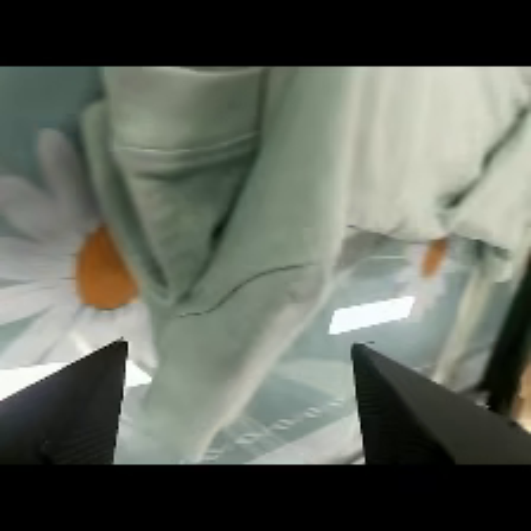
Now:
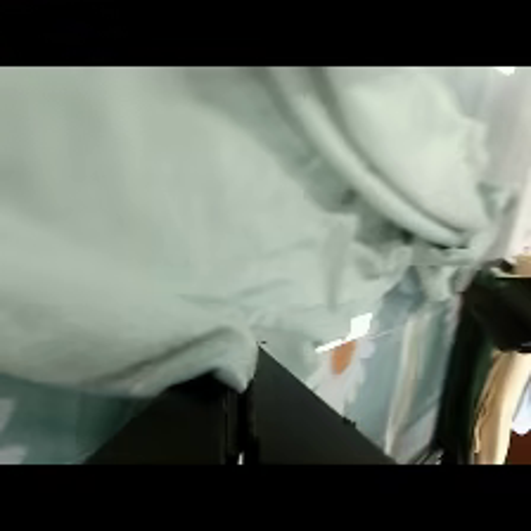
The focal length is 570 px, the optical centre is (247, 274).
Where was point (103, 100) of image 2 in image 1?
out of view
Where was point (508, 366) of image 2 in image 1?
out of view
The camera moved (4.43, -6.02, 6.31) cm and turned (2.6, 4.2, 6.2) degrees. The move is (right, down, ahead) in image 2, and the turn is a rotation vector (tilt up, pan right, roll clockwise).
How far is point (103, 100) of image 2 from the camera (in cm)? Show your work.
In image 1: out of view, so can't triangulate
Depth ≈ 18.3 cm
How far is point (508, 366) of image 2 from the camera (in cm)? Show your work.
In image 1: out of view, so can't triangulate
Depth ≈ 69.8 cm
